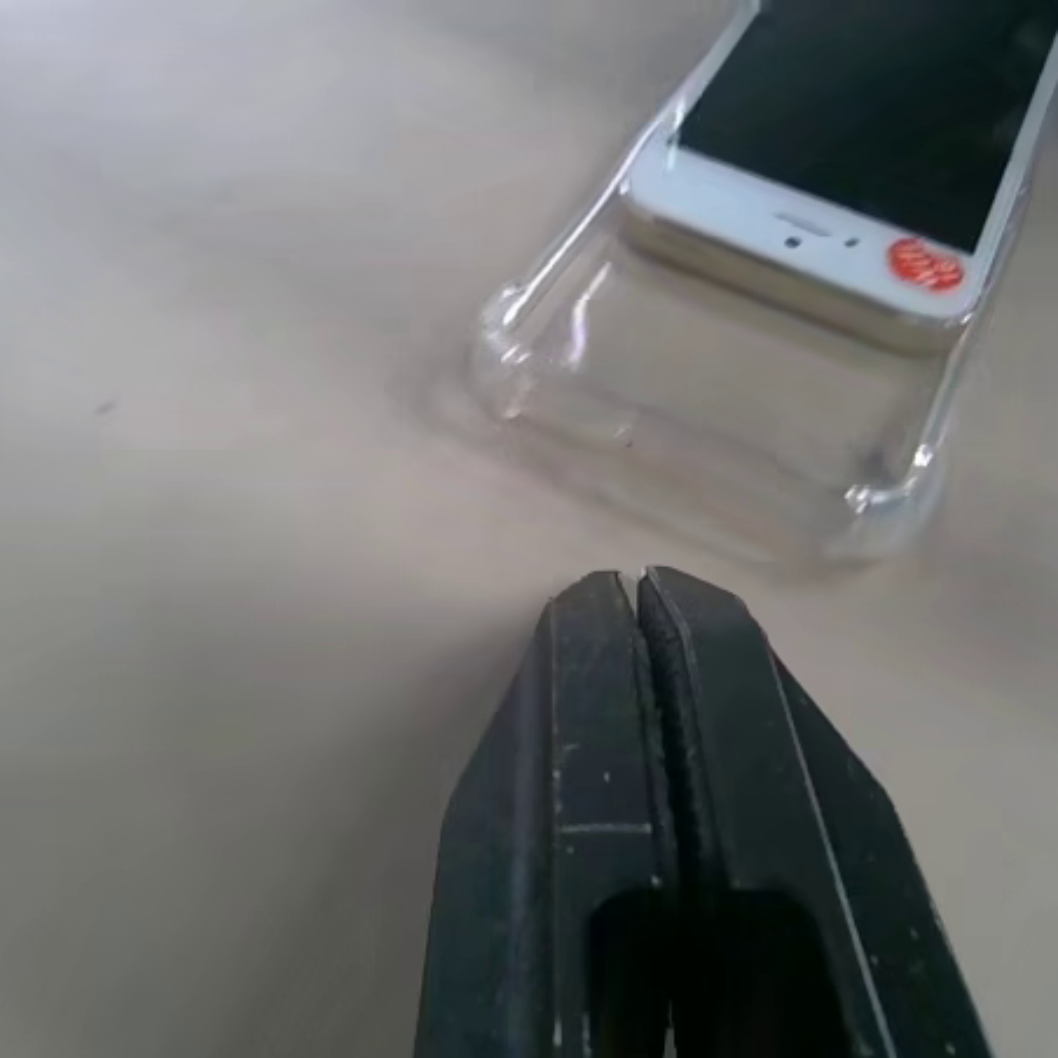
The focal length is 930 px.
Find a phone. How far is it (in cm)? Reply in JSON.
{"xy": [841, 165], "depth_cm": 13.9}
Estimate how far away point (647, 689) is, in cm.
7.1
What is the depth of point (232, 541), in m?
0.104
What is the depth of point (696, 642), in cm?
7.3
